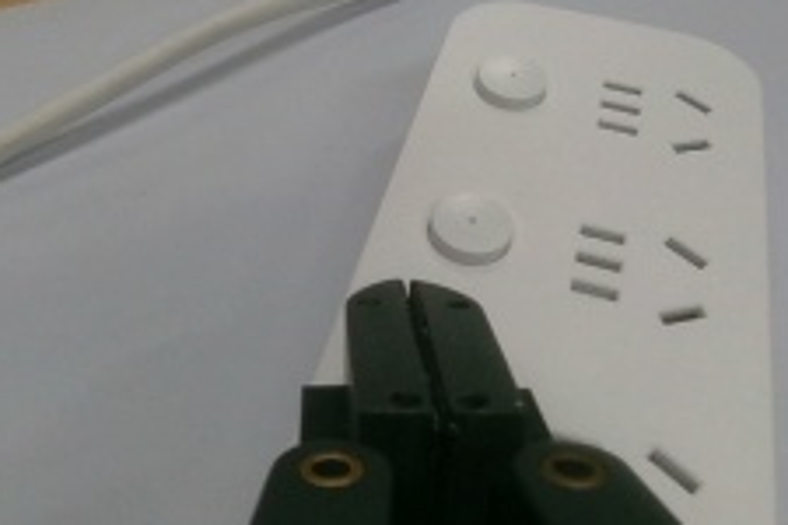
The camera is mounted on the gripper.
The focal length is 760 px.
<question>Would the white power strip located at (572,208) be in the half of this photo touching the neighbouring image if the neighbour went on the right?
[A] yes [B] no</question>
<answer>A</answer>
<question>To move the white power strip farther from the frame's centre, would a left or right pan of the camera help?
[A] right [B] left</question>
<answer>B</answer>
